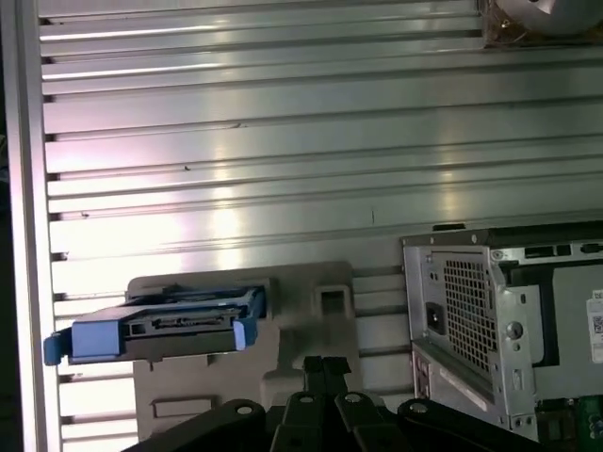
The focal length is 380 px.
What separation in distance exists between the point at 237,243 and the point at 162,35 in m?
0.228

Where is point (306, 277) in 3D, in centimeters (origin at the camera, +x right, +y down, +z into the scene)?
(0.7, 4.6, 36.7)

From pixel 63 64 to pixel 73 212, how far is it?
0.498 ft

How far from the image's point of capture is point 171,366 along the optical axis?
1.154 ft

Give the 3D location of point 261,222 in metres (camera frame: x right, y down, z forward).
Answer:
(-0.038, -0.008, 0.374)

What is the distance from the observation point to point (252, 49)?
1.253 feet

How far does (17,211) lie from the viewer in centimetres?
36.7

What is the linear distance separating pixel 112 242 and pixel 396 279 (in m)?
0.285

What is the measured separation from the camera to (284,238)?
37.4 centimetres

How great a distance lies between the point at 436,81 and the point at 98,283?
400 millimetres

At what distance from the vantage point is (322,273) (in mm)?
368

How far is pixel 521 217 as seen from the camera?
15.00 inches

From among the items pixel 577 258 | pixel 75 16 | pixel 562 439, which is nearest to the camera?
pixel 577 258

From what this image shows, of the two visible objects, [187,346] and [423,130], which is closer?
[187,346]

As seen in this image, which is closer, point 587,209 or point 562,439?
point 562,439

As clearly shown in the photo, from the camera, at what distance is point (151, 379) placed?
1.160 feet

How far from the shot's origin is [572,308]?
0.217 metres
